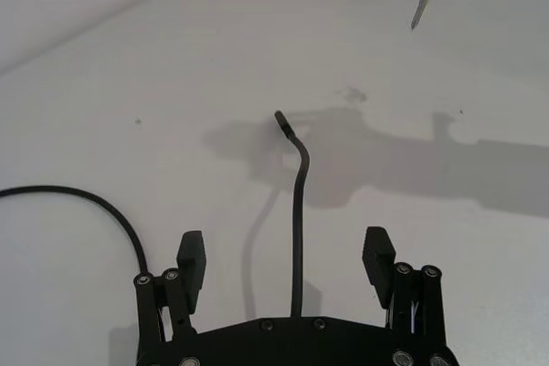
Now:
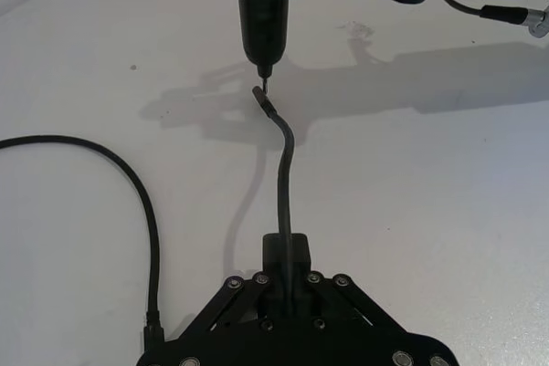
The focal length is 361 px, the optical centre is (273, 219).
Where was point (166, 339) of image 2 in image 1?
out of view
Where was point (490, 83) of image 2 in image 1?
[476, 153]
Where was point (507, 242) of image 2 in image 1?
[489, 311]
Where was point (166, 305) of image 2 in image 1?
hidden
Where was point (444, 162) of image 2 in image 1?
[430, 229]
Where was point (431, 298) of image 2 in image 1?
hidden
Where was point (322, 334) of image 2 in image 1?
on the gripper
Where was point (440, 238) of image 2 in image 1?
hidden
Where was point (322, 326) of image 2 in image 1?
on the gripper
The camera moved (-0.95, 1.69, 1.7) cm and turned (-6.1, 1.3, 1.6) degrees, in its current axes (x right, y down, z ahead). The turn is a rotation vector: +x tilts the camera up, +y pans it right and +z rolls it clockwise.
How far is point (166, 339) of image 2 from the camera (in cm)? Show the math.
Same point in image 1: out of view, so can't triangulate
Depth by eye ≈ 18.9 cm
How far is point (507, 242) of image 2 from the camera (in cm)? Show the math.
Same point in image 1: (489, 311)
Lens distortion: small
Corrected for the turn = (489, 311) rotated by (6.1, -1.3, -1.6) degrees = (476, 264)
Parallax in x = 476 - 507 = -31 px
Pixels from centre = 476 - 273 = 203 px
Depth = (focal length * move right - pixels from centre * move ahead) / parallax = (361 * (-0.95) - 203 * 1.7) / (-31) = (-342.95 - 345.1) / (-31) = -688.05 / (-31) = 22.2 cm
